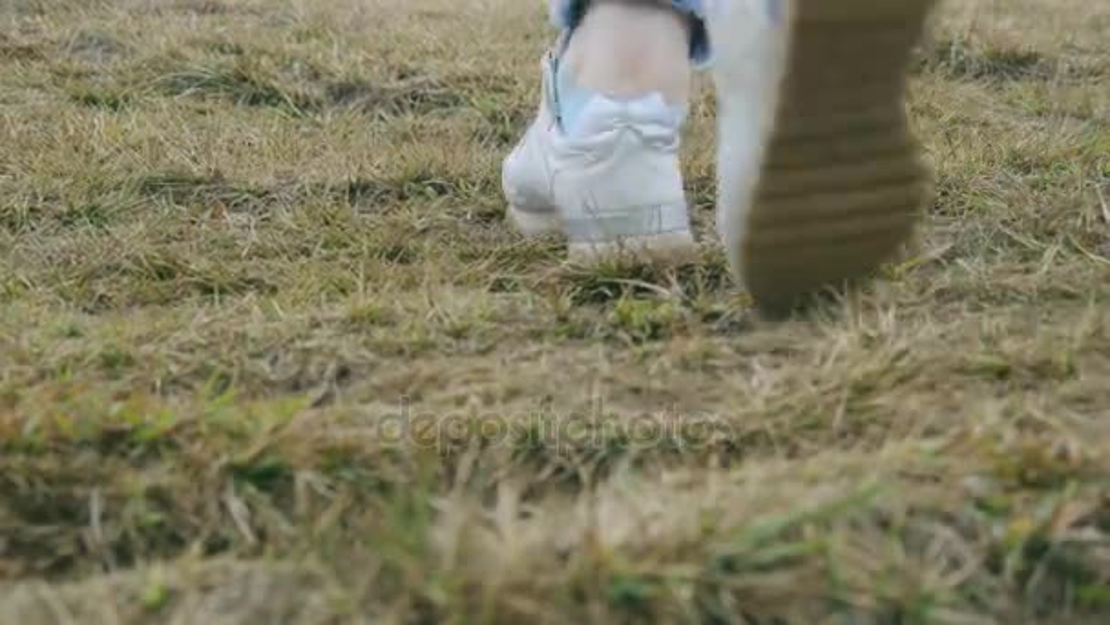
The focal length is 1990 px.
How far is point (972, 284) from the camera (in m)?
1.12
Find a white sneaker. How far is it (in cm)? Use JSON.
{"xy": [601, 178], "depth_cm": 117.9}
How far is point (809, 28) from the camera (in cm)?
95.0
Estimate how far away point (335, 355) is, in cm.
103.5
